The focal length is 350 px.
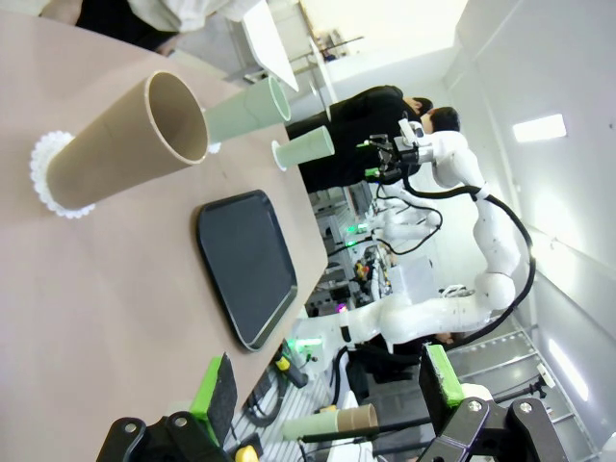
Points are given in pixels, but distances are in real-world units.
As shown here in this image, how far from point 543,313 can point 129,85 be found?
4.517m

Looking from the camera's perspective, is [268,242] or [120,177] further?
[268,242]

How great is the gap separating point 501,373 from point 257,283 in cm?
402.2

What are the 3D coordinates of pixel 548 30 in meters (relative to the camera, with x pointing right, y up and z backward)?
(1.999, 1.702, -2.022)

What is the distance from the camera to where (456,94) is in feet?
14.745

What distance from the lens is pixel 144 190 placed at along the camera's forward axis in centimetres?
43.1

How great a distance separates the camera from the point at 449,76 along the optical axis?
4489mm

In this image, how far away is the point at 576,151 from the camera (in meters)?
2.280

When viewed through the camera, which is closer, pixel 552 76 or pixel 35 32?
pixel 35 32

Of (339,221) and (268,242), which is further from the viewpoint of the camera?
(339,221)

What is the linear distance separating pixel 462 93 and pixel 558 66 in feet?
7.443

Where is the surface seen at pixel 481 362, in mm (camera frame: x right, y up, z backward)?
(2194, -1561, -3811)

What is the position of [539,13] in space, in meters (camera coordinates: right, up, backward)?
(1.958, 1.866, -2.026)

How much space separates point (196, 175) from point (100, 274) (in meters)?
0.283

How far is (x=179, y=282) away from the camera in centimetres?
45.5

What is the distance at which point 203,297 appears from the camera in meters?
0.498

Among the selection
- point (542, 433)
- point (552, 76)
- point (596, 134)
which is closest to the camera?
point (542, 433)

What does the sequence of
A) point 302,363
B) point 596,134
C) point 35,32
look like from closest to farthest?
point 35,32 → point 302,363 → point 596,134

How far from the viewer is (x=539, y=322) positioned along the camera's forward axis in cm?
360.8

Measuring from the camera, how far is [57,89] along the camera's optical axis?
0.306 m

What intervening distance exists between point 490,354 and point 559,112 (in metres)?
3.000

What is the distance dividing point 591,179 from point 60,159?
3221mm

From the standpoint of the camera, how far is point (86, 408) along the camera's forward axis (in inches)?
10.03
